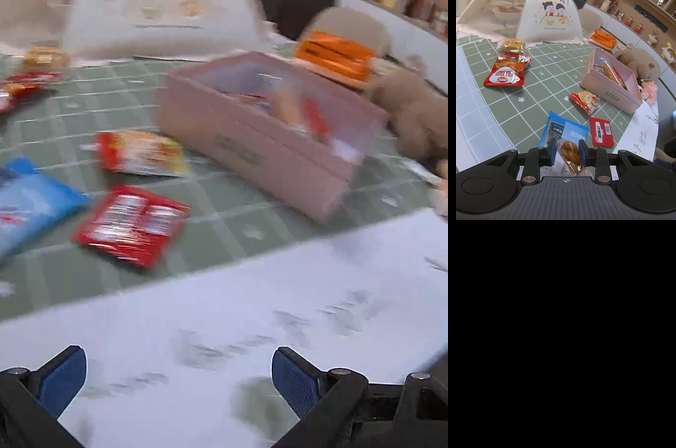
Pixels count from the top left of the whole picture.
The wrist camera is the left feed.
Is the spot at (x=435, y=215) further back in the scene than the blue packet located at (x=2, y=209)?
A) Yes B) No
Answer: A
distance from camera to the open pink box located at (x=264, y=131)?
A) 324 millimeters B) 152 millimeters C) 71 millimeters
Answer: A
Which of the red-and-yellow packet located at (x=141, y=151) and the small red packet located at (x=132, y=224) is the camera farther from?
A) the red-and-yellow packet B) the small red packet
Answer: A
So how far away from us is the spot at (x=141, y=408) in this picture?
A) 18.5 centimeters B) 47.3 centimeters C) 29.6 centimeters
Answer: A
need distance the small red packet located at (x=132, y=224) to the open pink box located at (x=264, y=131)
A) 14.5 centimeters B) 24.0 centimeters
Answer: A
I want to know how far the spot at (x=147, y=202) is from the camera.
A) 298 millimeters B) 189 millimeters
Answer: A
